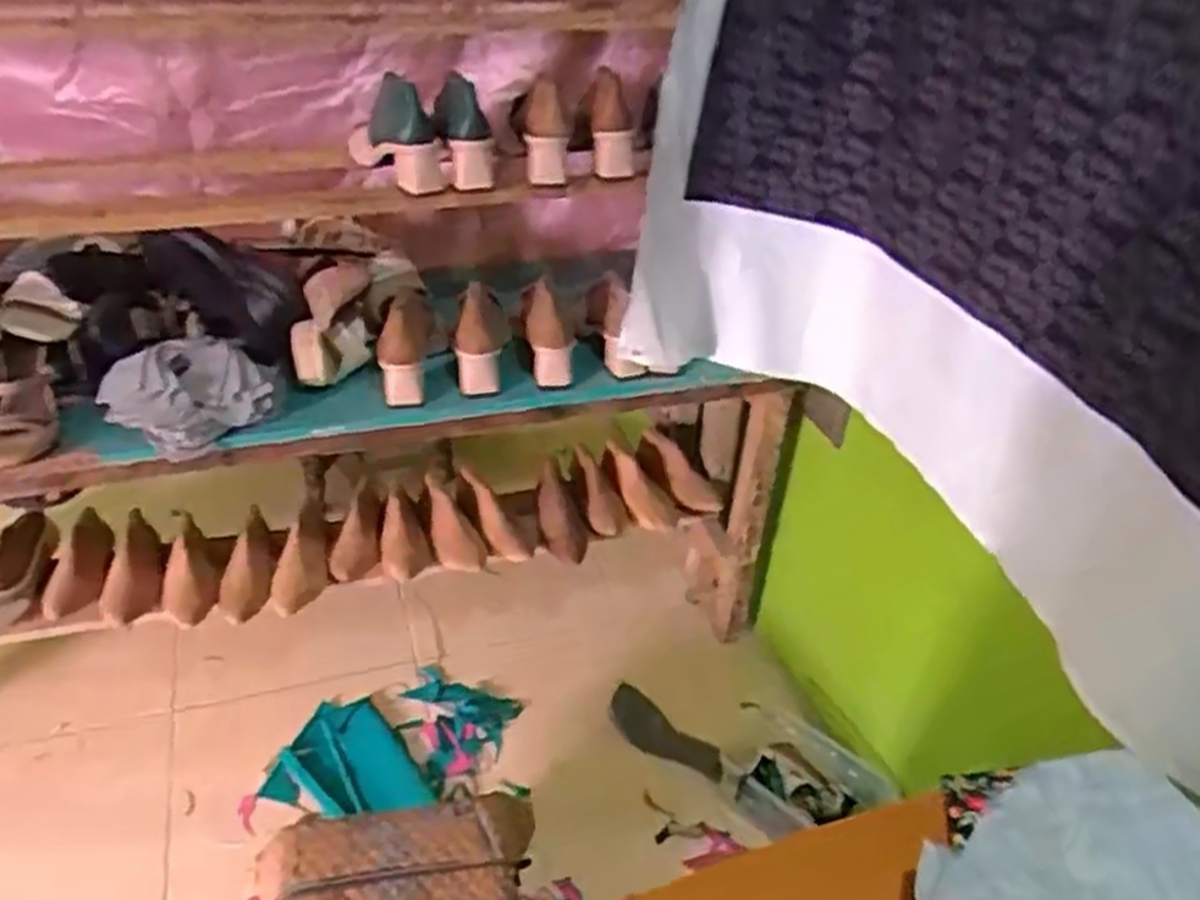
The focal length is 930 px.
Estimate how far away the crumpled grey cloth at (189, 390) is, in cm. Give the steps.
Edges: (95, 397), (283, 397)
Actual size parallel to the image plane ≈ 23.4 cm
Size in the image = 283 − 95 = 188 px
Distance from the camera = focal length × actual size ÷ size in the image = 930 × 23.4 ÷ 188 = 115.8 cm
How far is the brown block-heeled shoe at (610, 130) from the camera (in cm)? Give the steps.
Edges: (607, 67), (616, 180)
Actual size parallel to the image plane ≈ 15.4 cm
Size in the image = √((616 − 607)² + (180 − 67)²) = 113 px
Distance from the camera = focal length × actual size ÷ size in the image = 930 × 15.4 ÷ 113 = 126.7 cm
